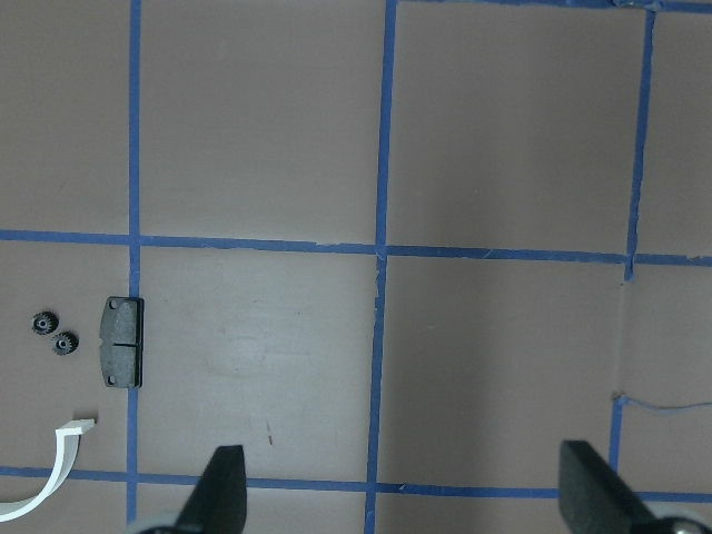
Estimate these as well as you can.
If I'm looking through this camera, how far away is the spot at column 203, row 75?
49.1 cm

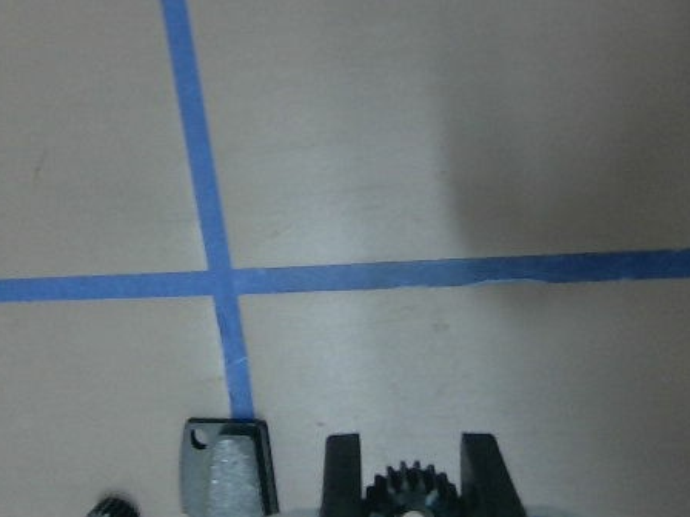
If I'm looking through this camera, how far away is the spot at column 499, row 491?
13.0 cm

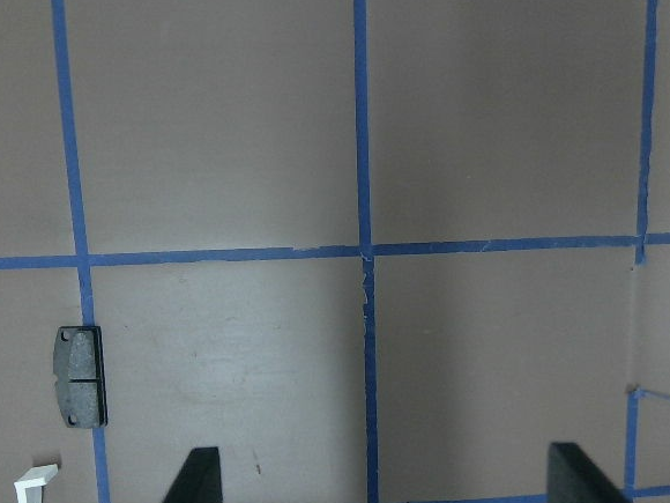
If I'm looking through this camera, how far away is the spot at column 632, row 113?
45.8 cm

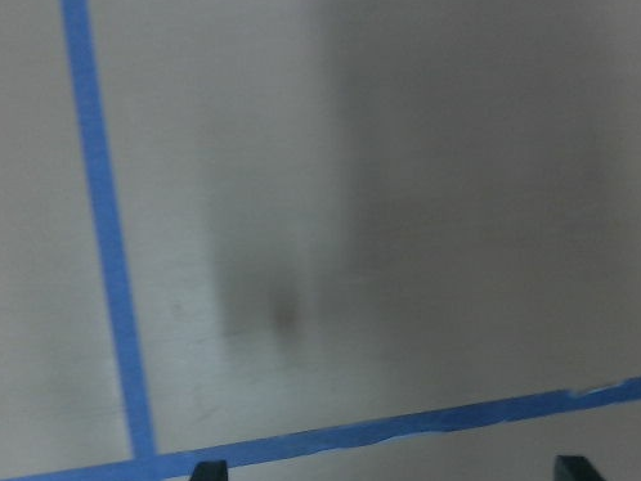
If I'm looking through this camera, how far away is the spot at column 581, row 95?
24.3 cm

